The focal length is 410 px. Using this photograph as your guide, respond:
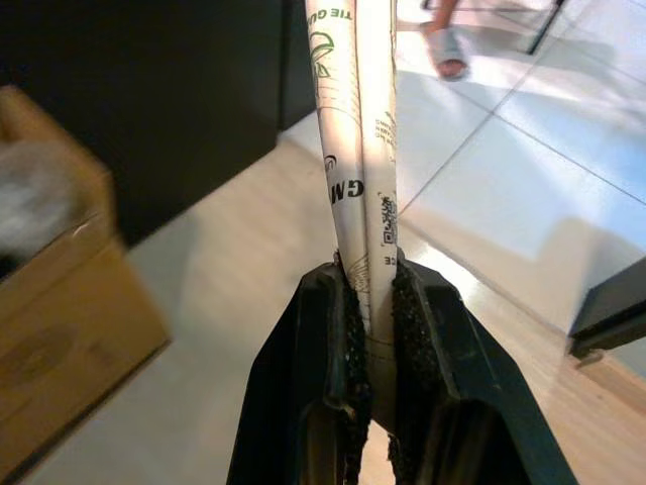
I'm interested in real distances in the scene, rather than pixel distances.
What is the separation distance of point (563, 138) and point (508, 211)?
355mm

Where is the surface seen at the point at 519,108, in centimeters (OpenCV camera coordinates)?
(57.2, -38.5, 118.6)

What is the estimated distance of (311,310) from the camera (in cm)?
7.0

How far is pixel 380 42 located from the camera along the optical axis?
3.52 inches

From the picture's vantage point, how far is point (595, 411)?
766 mm

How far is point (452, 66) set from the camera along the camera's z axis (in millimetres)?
1203

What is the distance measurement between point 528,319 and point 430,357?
0.893 meters

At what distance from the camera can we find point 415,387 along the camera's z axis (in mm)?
66

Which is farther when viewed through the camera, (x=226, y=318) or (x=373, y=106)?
(x=226, y=318)

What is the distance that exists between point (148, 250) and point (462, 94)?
3.112 ft

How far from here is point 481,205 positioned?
981 mm

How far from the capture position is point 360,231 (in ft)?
0.269

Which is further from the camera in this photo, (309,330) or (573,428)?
(573,428)

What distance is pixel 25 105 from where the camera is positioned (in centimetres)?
45.4

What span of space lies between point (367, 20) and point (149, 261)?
83.6 cm

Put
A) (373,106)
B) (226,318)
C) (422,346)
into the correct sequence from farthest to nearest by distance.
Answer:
1. (226,318)
2. (373,106)
3. (422,346)

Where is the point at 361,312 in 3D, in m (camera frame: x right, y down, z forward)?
(0.008, 0.014, 0.080)

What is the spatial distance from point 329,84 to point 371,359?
0.191 ft

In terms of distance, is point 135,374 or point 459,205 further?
point 459,205

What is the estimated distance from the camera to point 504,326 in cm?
83.1

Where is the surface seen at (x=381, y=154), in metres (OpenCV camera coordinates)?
(0.012, -0.018, 0.085)

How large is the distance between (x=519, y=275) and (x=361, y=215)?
0.919 m

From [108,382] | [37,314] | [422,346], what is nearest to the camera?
[422,346]
